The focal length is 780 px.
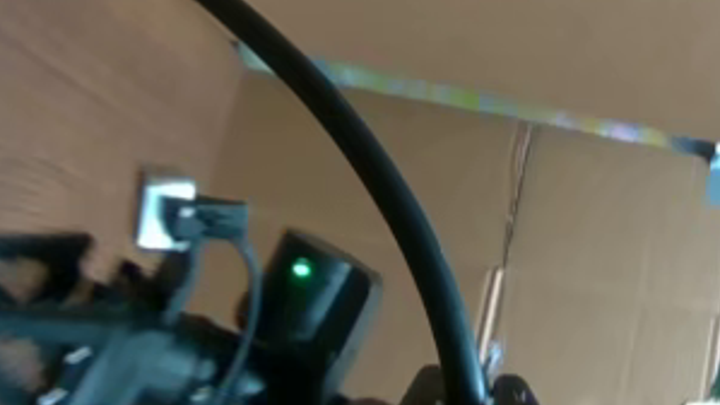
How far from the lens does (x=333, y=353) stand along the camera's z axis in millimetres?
474

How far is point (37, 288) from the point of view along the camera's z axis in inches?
18.87

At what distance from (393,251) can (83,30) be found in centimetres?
49.5

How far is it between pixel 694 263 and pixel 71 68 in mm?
793

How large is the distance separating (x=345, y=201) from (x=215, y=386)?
2.279ft

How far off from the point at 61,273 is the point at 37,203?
0.371 meters

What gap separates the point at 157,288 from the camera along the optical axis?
17.36 inches

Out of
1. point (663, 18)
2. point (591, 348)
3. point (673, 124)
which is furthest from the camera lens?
point (591, 348)

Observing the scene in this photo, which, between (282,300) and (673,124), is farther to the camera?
(673,124)

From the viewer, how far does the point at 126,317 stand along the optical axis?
15.82 inches

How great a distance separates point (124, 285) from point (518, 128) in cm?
76.9

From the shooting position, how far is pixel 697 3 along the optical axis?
0.635 metres

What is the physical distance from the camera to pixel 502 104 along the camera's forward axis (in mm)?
1123

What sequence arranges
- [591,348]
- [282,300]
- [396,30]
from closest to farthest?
[282,300] → [396,30] → [591,348]

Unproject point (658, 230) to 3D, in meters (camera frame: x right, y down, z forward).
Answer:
(0.411, 0.039, 1.036)

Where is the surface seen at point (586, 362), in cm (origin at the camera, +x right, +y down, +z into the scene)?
(30.1, 21.1, 102.3)

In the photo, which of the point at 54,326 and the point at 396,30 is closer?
the point at 54,326

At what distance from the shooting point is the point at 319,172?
116.0 centimetres

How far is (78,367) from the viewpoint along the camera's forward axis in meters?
0.389

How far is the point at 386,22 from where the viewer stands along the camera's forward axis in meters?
0.851

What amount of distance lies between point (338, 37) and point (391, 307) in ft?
1.261

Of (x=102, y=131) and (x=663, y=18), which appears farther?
(x=102, y=131)

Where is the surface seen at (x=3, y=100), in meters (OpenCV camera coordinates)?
(-0.312, -0.094, 0.746)
